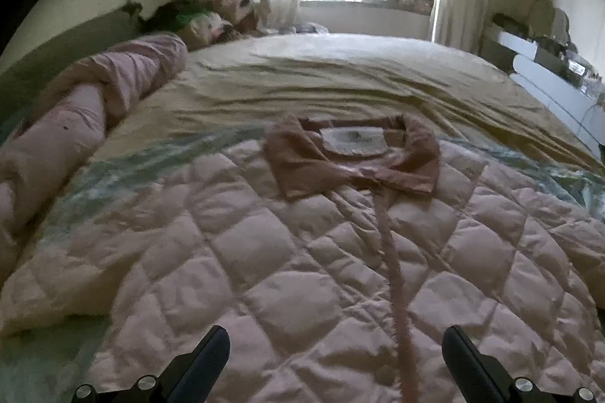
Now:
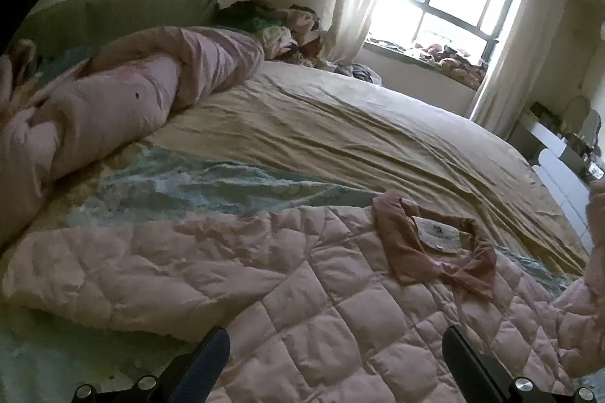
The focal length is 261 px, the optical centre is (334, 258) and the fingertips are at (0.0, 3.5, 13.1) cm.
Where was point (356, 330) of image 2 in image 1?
[228, 265]
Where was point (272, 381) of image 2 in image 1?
[138, 335]
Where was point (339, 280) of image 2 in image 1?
[215, 216]
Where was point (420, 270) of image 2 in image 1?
[317, 179]
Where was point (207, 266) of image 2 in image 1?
[106, 243]
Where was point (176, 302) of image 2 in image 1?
[83, 281]
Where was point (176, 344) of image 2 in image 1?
[98, 319]
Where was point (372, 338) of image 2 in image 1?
[243, 270]
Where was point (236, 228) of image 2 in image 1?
[129, 202]
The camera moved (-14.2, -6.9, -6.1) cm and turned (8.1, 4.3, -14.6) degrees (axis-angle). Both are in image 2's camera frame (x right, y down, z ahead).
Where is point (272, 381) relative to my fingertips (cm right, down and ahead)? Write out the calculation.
Same point in image 1: (138, 335)
Lens distortion: too large to triangulate
Depth ≈ 21.6 cm
Right of the camera ≈ -5.7 cm
Down from the camera ≈ 11.3 cm
From the fingertips = (right, down, depth) - fingertips = (-5.7, 11.3, 21.6) - (0.0, 3.5, 13.1) = (-5.7, 7.8, 8.5) cm
Would closing now pinch that exact spot? no
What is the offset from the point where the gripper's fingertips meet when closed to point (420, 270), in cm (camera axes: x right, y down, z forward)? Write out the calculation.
Same point in image 1: (317, 179)
Lens distortion: small
Without the rotation = (317, 179) rotated by (-8.1, -4.3, 14.6) degrees = (314, 213)
Parallax in x = 314 - 420 = -106 px
Pixels from centre = 314 - 334 = -20 px
Depth = (focal length · move right - pixels from centre · move ahead) / parallax = (261 · (-14.2) - (-20) · (-6.1)) / (-106) = (-3706.2 - 122) / (-106) = -3828.2 / (-106) = 36.1 cm
Right of the camera ≈ 12.4 cm
Down from the camera ≈ 1.7 cm
From the fingertips = (right, down, depth) - fingertips = (12.4, 1.7, 36.1) - (0.0, 3.5, 13.1) = (12.4, -1.8, 23.0) cm
Would closing now pinch that exact spot? no
